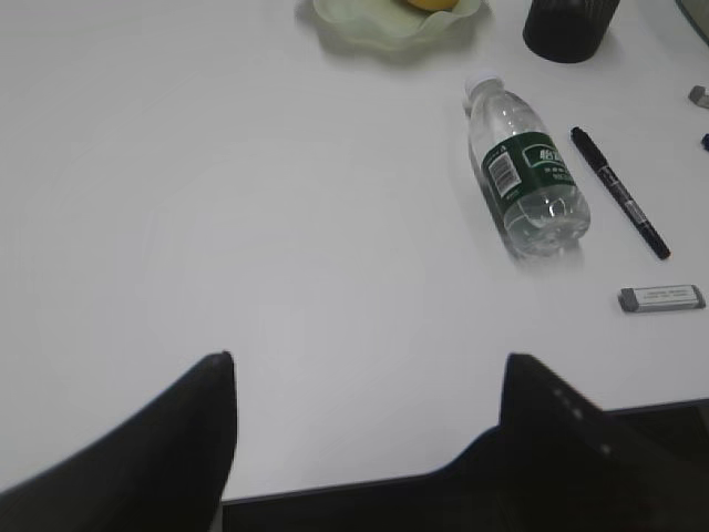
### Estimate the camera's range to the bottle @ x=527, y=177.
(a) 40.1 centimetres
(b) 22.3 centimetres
(a)

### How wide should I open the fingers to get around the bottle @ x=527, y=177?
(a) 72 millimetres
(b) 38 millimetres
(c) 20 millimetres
(a)

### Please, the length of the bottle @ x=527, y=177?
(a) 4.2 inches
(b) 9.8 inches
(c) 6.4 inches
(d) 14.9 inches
(c)

